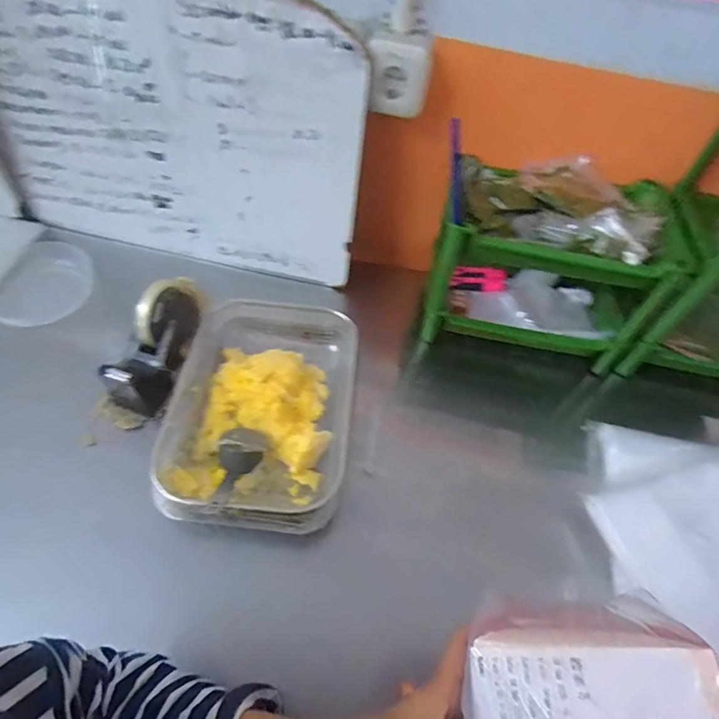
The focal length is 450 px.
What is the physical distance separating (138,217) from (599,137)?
730 millimetres

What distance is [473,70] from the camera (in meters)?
0.573

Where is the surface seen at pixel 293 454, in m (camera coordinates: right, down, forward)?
(-0.078, 0.112, 0.531)

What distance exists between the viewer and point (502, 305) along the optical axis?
70.6 cm

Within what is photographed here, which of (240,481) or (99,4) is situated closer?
(240,481)

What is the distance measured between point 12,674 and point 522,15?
75.2 centimetres

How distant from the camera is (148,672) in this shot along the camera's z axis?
0.339m

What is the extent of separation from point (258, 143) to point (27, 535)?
769 mm

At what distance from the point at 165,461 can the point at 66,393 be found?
352mm

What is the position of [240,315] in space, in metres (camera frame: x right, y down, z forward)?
(-0.168, -0.062, 0.637)

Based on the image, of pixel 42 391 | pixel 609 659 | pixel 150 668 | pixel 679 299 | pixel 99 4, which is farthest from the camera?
pixel 42 391

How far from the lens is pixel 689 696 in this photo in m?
0.200

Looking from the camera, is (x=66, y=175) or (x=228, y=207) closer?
(x=228, y=207)

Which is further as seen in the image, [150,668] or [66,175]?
[66,175]

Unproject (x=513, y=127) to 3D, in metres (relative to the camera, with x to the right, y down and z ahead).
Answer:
(0.218, -0.329, 0.639)

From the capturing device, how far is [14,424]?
0.758 m

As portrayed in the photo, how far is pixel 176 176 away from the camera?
675 mm

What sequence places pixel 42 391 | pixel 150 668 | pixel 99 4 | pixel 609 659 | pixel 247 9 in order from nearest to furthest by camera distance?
pixel 609 659 < pixel 150 668 < pixel 247 9 < pixel 99 4 < pixel 42 391

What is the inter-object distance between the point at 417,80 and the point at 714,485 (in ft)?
1.978

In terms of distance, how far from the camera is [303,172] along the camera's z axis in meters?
0.685

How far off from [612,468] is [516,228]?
33.6 centimetres

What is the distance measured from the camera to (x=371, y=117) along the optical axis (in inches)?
22.30

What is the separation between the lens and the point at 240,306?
0.638 meters
